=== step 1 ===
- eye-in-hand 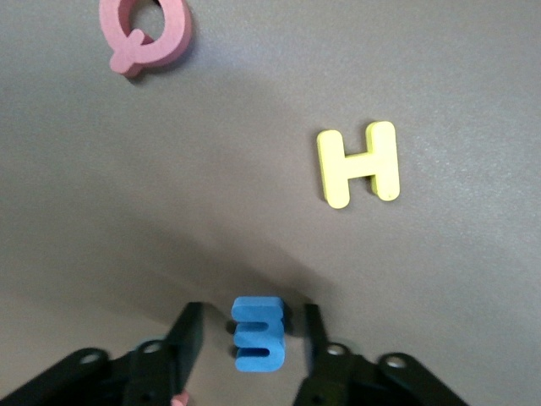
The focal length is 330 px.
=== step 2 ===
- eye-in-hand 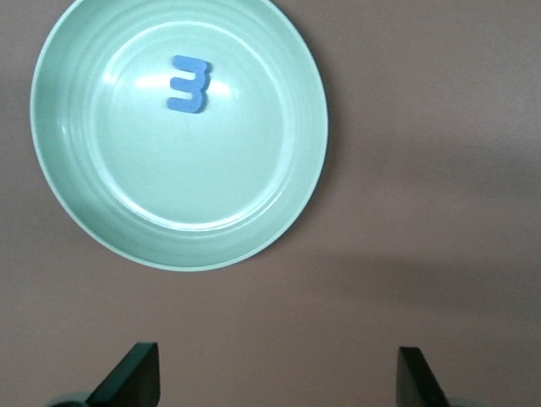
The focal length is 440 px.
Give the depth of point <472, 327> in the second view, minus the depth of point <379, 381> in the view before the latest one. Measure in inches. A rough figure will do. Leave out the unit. 9
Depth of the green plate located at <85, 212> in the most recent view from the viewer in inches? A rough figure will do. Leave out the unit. 13
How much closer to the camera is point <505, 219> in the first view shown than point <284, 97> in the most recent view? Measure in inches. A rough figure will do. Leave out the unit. 6
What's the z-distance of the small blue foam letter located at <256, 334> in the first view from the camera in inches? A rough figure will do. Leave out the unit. 6
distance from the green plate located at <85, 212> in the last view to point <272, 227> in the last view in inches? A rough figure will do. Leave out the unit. 5
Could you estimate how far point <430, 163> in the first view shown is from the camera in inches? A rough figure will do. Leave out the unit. 5
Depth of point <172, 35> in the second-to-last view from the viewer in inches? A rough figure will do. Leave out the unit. 5
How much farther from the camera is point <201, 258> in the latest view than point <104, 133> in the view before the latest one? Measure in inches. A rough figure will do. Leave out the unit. 7
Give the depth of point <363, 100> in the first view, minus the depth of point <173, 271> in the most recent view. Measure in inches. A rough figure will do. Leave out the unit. -9
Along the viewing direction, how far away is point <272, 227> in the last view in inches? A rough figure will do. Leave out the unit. 12
